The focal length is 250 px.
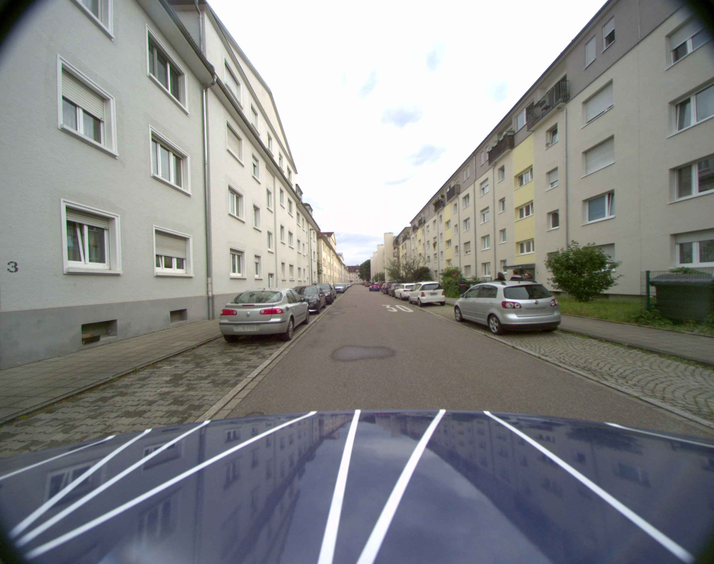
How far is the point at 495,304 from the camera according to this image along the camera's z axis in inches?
293

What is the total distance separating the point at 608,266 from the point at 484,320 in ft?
26.5

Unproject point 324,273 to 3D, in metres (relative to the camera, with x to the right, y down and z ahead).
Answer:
(-6.62, -2.28, 48.27)

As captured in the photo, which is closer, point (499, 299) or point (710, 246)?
point (499, 299)

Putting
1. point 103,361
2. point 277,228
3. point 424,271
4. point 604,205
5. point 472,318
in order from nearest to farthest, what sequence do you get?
point 103,361
point 472,318
point 604,205
point 277,228
point 424,271

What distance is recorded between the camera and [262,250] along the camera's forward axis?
16.4m

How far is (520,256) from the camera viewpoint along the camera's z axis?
20.0 metres

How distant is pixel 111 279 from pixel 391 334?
7.73 meters

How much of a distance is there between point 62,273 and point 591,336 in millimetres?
13023

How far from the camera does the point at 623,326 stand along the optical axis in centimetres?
758

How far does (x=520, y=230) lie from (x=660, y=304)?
48.3 ft

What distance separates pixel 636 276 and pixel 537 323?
969 cm

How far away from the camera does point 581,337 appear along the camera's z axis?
6.89 m

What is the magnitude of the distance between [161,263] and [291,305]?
16.1 feet

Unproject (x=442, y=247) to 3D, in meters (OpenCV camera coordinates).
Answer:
(12.74, -5.56, 37.89)

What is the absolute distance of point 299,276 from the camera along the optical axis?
27268 mm

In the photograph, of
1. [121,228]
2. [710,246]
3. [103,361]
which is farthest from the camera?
[710,246]

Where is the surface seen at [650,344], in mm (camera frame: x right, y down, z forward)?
(6903, 1402, 5928)

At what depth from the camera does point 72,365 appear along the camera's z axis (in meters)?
5.14

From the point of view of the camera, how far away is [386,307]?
16.8 metres

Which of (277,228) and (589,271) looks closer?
(589,271)

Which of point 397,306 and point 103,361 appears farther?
point 397,306

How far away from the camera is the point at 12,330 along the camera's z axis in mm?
4516
